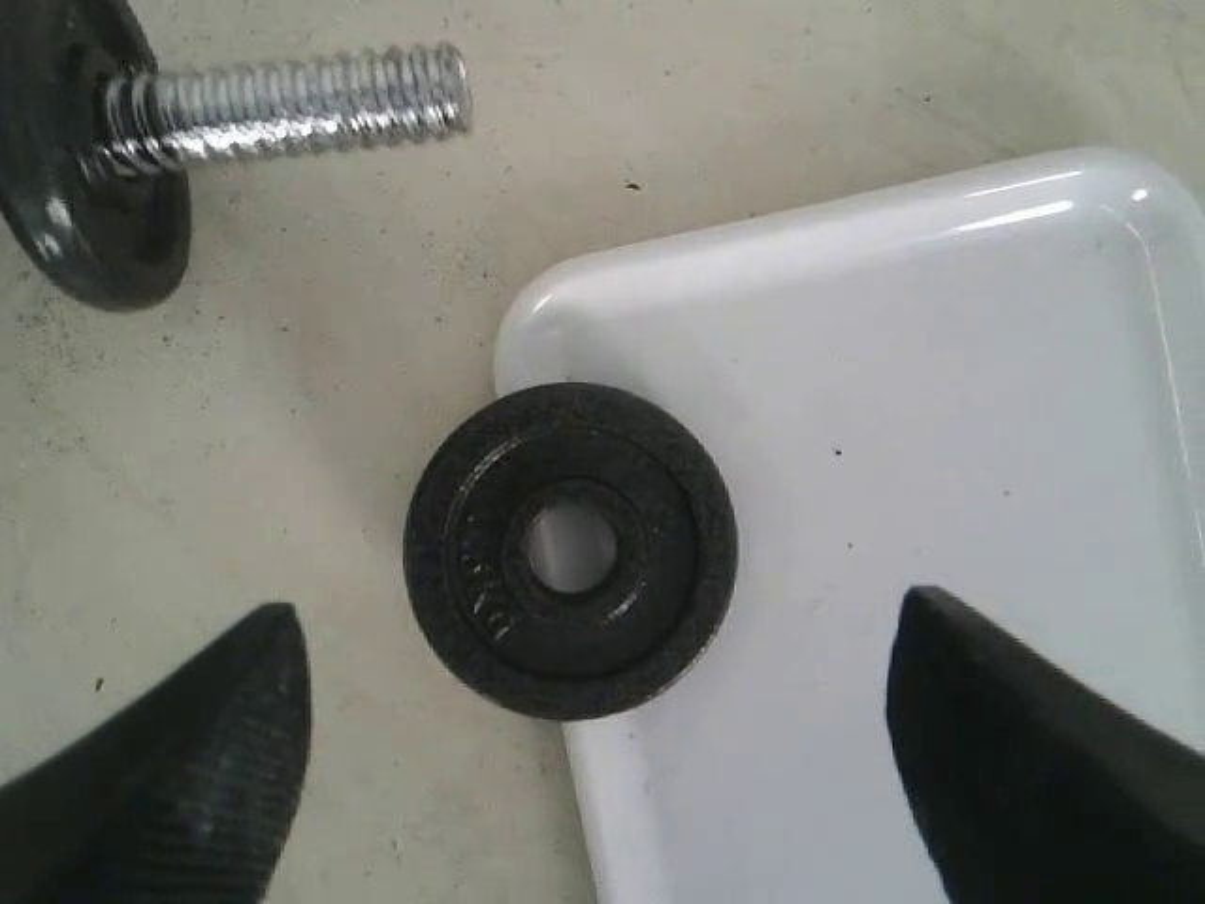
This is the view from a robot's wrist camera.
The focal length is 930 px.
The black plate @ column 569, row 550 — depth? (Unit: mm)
approximately 259 mm
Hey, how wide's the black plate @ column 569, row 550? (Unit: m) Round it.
approximately 0.09 m
